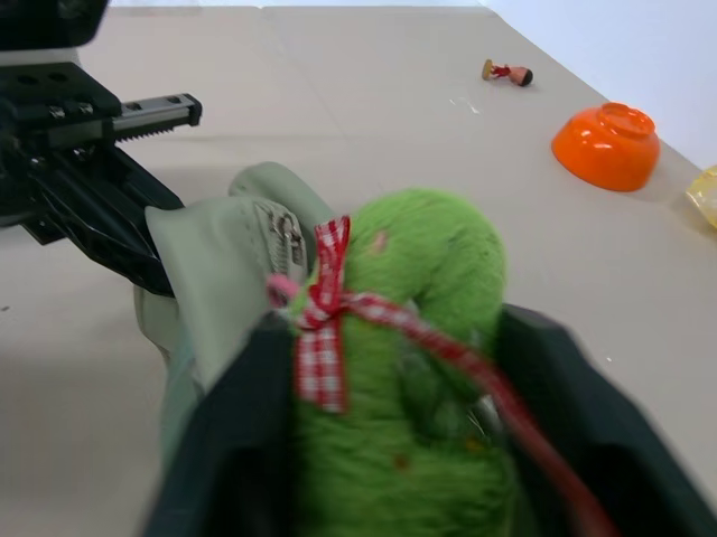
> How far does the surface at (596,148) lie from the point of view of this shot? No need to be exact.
approx. 45 cm
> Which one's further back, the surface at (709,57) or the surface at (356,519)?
the surface at (709,57)
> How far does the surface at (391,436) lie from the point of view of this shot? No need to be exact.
approx. 7 cm
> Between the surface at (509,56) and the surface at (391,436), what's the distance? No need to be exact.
approx. 72 cm
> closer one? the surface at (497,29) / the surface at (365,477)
the surface at (365,477)
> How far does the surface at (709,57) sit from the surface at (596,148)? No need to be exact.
approx. 19 cm
